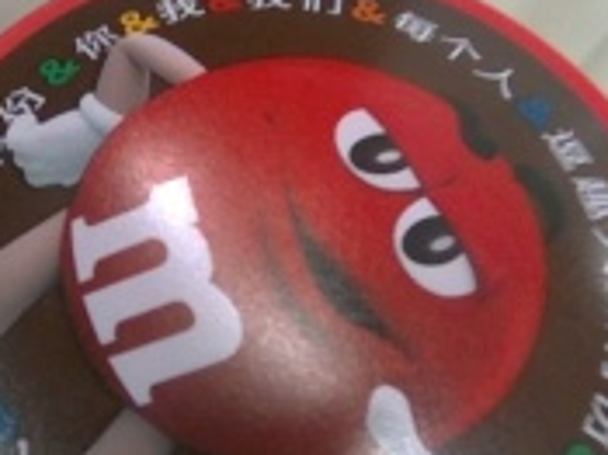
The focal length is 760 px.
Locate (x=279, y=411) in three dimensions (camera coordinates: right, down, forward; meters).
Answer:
(-0.002, 0.012, 0.048)

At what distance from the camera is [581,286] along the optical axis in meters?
0.06

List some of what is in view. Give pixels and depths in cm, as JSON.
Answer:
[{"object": "round red candy tin", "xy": [293, 317], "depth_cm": 5.1}]

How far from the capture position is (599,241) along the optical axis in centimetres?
5.8

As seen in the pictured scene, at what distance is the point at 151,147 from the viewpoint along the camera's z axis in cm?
5.5

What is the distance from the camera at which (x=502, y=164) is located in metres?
0.06

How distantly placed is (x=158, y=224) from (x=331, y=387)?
16 millimetres

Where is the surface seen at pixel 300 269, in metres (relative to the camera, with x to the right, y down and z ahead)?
(0.000, 0.003, 0.053)

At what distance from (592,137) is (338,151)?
20 millimetres

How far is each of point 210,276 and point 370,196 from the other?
0.01 metres

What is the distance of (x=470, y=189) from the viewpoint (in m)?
0.06

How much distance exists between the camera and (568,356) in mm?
55

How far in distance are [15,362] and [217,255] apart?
15 mm

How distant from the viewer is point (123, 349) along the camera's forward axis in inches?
1.89

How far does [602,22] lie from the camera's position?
158mm
